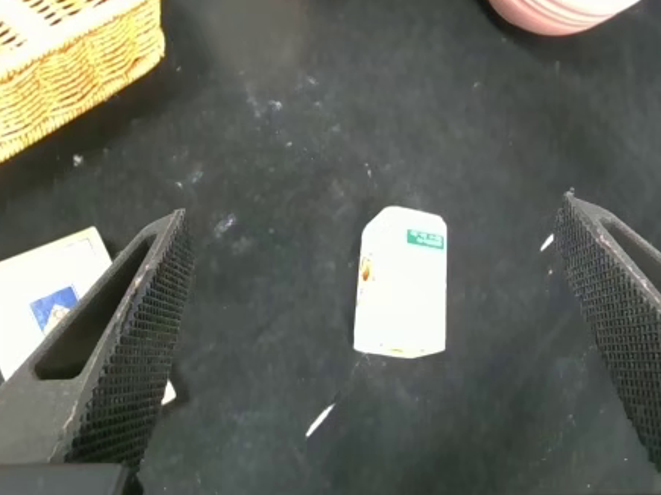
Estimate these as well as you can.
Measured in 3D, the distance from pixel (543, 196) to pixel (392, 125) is 0.131 m.
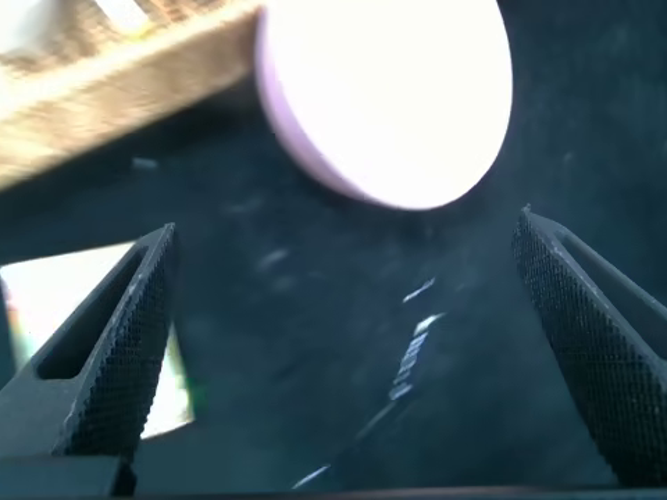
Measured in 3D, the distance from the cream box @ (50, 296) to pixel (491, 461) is 0.270 m.
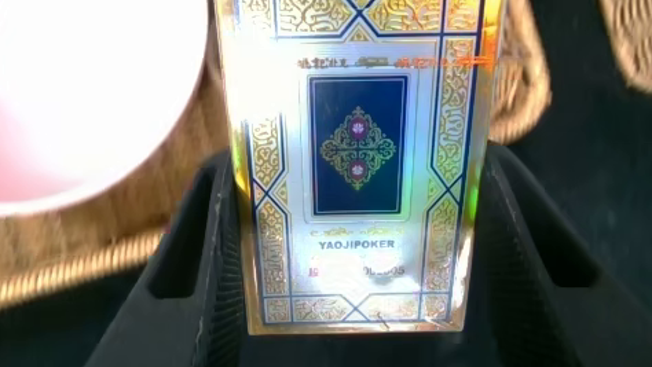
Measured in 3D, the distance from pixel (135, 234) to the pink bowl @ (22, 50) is 0.113 m.
